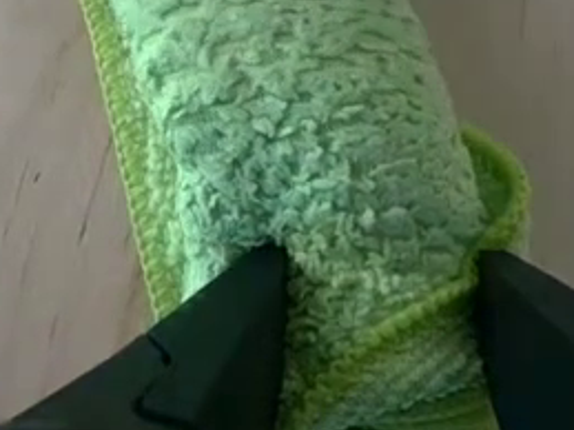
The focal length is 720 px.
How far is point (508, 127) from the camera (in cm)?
14.2
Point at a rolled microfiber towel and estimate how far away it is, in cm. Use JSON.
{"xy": [309, 180], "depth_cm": 10.2}
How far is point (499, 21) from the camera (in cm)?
14.9
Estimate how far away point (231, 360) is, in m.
0.070
